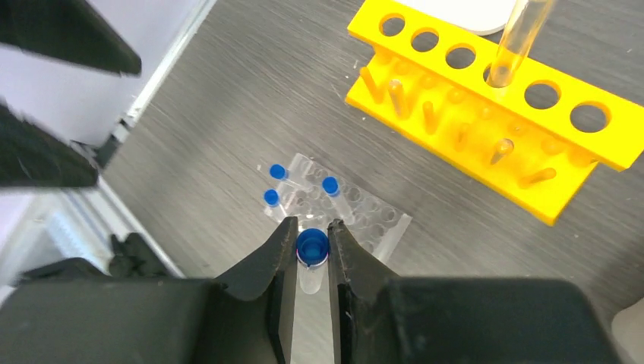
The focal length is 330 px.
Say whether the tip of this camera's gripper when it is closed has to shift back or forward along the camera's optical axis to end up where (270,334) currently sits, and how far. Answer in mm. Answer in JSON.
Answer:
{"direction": "back", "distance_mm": 87}

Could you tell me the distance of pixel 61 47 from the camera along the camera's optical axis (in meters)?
0.18

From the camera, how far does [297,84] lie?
0.40 m

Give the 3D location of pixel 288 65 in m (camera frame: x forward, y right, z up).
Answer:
(0.408, -0.037, 0.150)

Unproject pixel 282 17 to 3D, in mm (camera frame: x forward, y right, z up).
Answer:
(422, -45, 219)

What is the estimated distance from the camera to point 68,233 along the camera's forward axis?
0.50 m

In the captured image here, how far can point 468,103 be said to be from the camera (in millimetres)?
314

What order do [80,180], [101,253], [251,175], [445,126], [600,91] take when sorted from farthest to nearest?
[101,253] > [251,175] > [445,126] > [600,91] > [80,180]

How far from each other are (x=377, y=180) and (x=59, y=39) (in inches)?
10.89

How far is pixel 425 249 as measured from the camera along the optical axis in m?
0.32

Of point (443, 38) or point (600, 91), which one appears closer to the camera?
point (600, 91)

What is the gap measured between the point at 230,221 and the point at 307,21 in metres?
0.27

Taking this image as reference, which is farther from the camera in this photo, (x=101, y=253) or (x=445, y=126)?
(x=101, y=253)

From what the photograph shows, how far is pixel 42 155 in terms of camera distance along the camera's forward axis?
0.385 ft

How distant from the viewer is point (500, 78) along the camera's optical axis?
0.23 m

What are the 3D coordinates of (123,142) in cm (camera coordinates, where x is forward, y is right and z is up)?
(49.2, -29.3, 6.6)

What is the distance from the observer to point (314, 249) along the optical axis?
0.13m

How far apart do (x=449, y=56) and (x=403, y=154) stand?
0.11m

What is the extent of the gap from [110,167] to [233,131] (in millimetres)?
222

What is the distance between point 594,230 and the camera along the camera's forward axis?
0.28 m

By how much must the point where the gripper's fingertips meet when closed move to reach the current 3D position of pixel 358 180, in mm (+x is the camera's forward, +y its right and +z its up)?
(206, 47, 24)

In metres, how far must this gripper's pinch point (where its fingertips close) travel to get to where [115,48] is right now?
0.15

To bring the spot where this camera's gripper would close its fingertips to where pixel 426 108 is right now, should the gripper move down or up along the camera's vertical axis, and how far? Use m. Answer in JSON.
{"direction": "up", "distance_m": 0.081}

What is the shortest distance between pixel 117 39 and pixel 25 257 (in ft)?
1.75

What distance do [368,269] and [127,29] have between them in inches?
22.20

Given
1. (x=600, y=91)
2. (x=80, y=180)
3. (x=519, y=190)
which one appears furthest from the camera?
(x=519, y=190)
